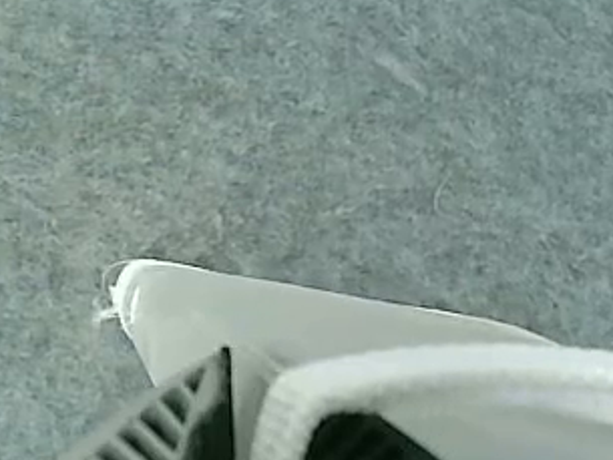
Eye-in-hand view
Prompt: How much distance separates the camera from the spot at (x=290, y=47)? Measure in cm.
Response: approx. 41.4 cm

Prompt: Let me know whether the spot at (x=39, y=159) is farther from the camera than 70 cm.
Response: no

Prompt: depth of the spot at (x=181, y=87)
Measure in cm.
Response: approx. 38.1 cm

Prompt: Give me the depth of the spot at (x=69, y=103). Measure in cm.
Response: approx. 35.8 cm

